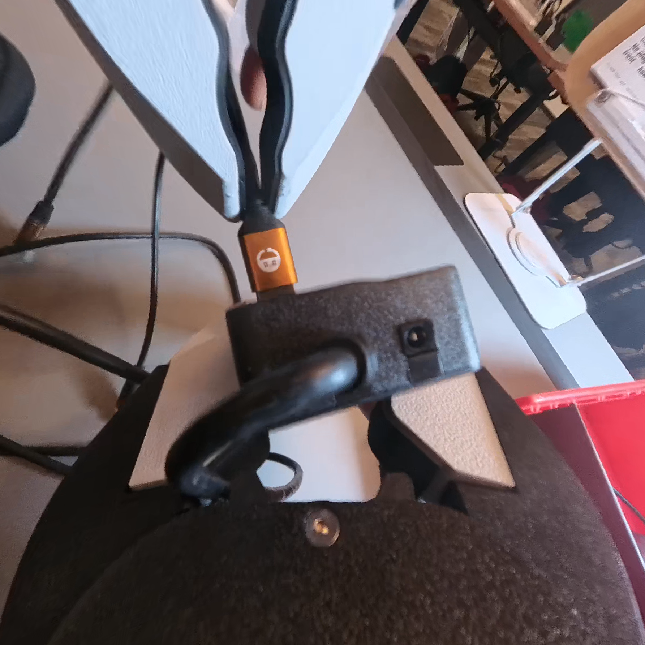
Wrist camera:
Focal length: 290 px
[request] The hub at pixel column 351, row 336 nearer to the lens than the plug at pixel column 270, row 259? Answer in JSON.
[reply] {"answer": true}
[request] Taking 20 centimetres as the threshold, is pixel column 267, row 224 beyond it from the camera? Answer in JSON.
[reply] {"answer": false}
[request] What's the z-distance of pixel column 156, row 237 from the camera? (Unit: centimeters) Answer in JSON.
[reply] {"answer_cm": 21.4}
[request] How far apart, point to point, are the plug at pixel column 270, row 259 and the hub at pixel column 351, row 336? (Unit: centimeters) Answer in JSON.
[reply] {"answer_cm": 4.5}
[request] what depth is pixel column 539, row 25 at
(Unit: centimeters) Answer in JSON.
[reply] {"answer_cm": 120.8}
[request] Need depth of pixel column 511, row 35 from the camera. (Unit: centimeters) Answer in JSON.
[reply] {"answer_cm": 127.8}
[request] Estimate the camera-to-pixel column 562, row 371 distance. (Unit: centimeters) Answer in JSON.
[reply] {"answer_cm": 36.9}
